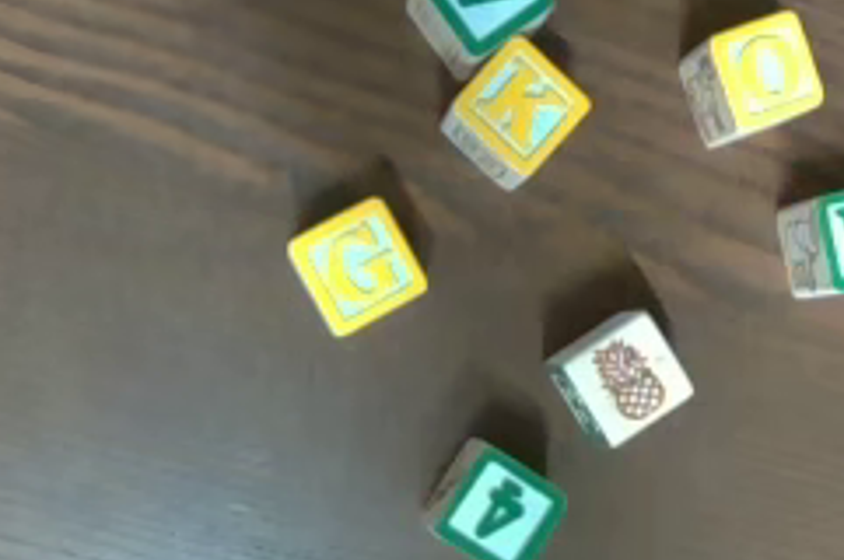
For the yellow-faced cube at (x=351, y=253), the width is 0.030m.
